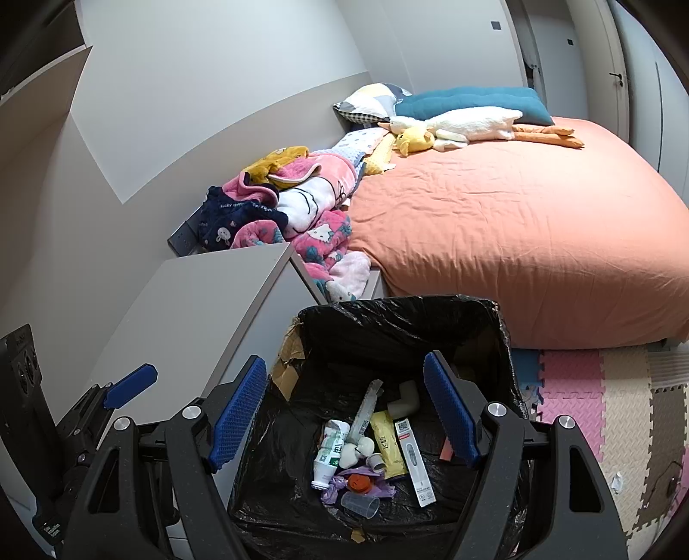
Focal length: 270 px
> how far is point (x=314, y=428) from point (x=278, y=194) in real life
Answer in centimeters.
Somewhere around 60.5 cm.
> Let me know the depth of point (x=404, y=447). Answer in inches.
Close to 15.0 in.
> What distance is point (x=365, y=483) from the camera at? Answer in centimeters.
35.9 cm from the camera.
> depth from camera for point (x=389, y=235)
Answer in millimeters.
800 mm from the camera.
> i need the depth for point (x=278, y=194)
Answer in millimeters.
Point (x=278, y=194) sits about 703 mm away.
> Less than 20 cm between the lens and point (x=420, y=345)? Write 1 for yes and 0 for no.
0
